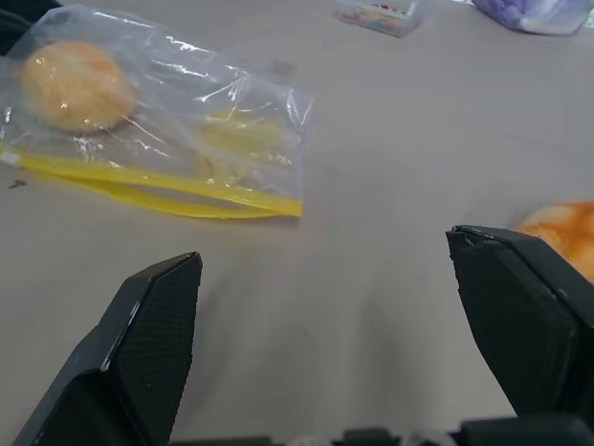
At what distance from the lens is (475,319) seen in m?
0.088

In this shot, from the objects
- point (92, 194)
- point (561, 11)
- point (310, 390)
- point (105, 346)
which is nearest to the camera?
point (105, 346)

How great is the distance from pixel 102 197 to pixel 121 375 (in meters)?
0.145

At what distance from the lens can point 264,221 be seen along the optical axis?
0.183 metres

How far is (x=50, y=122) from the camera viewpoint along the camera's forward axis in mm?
197

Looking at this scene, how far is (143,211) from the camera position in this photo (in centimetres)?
18.1

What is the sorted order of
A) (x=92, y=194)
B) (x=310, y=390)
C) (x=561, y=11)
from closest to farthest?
(x=310, y=390) < (x=92, y=194) < (x=561, y=11)

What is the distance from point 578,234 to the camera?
174 mm

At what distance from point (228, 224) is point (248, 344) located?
6.2cm

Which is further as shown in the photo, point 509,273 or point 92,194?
point 92,194

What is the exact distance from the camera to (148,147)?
201 millimetres

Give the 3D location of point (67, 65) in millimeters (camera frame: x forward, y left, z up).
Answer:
(203, 126, 87)

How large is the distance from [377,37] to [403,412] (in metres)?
0.356

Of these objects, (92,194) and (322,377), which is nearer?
(322,377)

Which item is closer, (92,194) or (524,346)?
(524,346)

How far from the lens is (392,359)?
13.9cm

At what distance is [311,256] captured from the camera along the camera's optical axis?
0.565 ft

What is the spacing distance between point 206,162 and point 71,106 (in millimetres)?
80

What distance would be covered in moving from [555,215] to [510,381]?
14.6 cm

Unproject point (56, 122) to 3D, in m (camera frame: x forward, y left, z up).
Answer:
(0.197, 0.128, 0.054)

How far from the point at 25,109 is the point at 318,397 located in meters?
0.207

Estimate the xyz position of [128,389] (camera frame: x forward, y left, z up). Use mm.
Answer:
(62, 28, -28)

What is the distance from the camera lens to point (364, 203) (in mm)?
196
